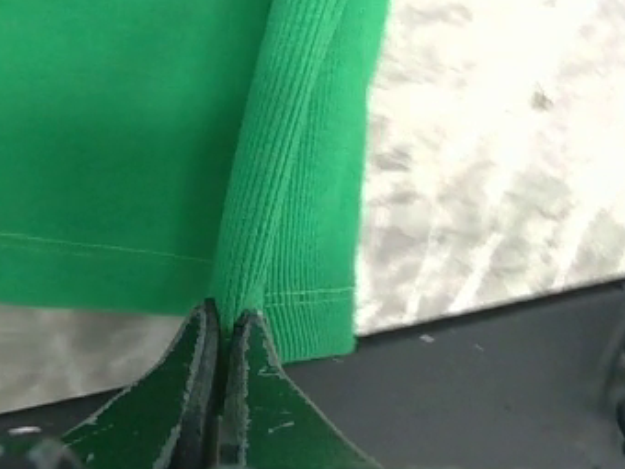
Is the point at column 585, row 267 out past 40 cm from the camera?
no
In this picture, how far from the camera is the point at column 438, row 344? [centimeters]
24.8 cm
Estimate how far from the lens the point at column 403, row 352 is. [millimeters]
239 mm
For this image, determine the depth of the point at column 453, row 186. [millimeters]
236 mm
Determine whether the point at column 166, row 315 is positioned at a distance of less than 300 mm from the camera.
yes
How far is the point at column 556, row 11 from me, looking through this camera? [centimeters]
24.5 cm
